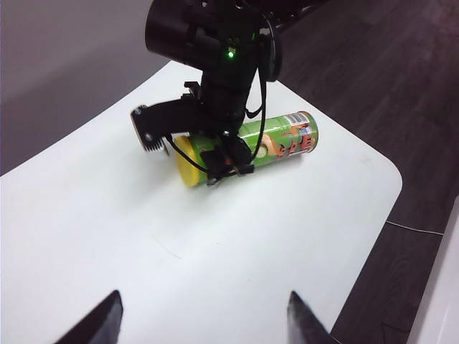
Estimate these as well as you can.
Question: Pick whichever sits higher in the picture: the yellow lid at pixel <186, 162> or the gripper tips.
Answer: The yellow lid at pixel <186, 162>.

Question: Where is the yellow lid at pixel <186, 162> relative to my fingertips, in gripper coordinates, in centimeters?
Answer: Left: 5.8 cm; down: 11.3 cm; forward: 31.0 cm.

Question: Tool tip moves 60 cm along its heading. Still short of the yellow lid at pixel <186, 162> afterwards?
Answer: No.

